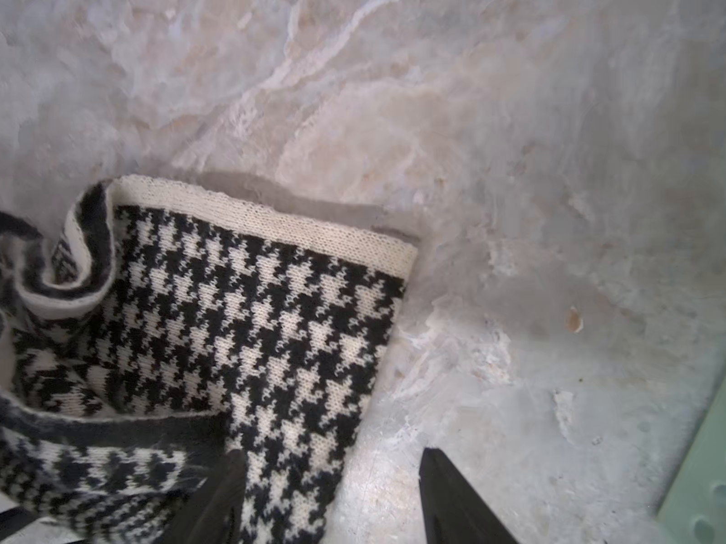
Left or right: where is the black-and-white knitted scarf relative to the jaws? Left
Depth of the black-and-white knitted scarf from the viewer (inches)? 8.0 inches
